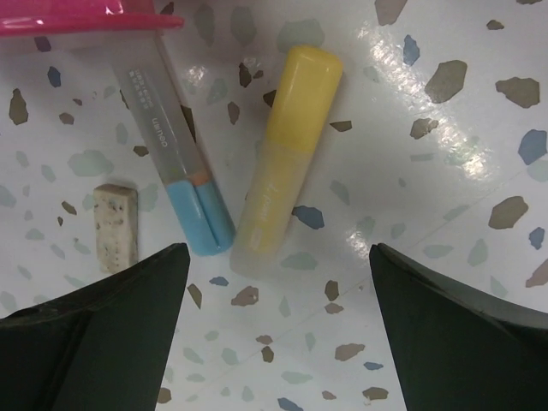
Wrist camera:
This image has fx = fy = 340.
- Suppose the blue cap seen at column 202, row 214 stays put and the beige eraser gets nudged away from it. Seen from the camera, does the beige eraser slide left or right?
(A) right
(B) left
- (B)
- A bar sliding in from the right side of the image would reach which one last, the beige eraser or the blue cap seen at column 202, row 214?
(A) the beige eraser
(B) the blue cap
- (A)
